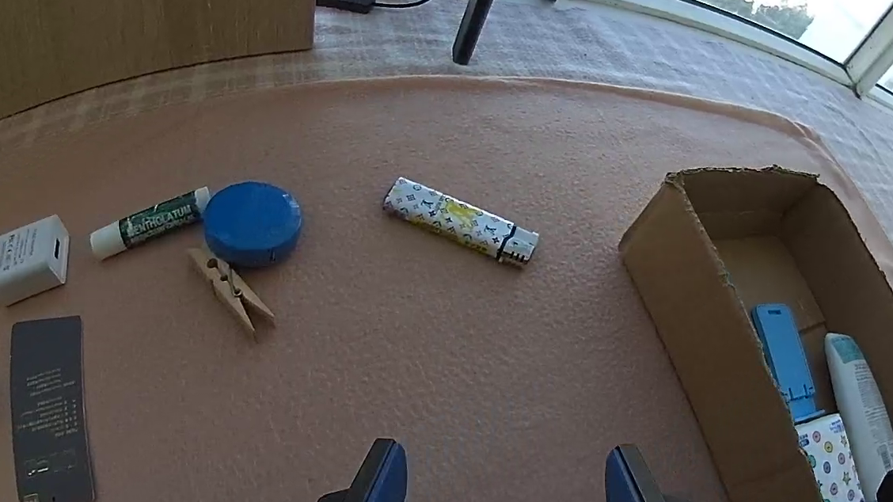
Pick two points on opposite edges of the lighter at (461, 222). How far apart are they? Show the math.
Actual span ≈ 8.3 cm
Opposite edges: (388, 191), (533, 254)
Apparent span = sqrt((533 - 388)^2 + (254 - 191)^2) = 158 px
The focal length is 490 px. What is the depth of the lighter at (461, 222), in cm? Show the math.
Depth = focal length * actual span / apparent span = 490 * 8.3 / 158 = 25.7 cm
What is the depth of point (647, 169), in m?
0.33
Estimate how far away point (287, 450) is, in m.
0.18
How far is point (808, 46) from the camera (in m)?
0.65
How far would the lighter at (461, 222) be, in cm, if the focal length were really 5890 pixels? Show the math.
Depth = focal length * actual span / apparent span = 5890 * 8.3 / 158 = 309.4 cm
